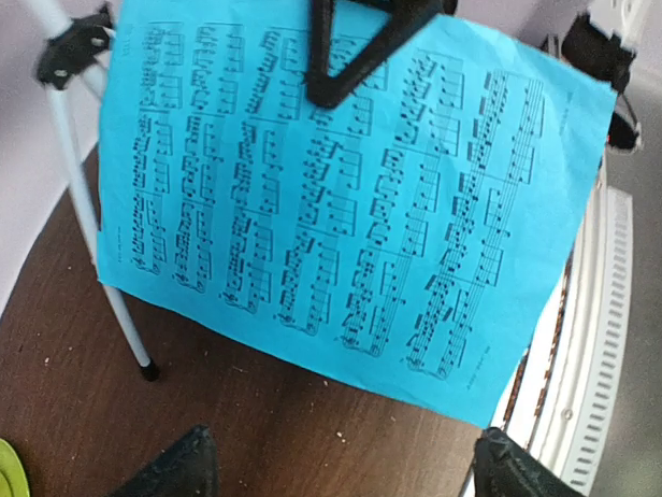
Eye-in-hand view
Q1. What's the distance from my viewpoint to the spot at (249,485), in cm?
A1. Its depth is about 29 cm.

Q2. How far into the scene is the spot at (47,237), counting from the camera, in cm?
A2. About 48 cm from the camera.

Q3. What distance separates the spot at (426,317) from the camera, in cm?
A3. It's 18 cm away.

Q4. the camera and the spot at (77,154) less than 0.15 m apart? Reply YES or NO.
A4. NO

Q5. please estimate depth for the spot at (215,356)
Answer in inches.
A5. Looks like 14 in.

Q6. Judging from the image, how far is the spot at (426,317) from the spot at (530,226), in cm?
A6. Approximately 7 cm.

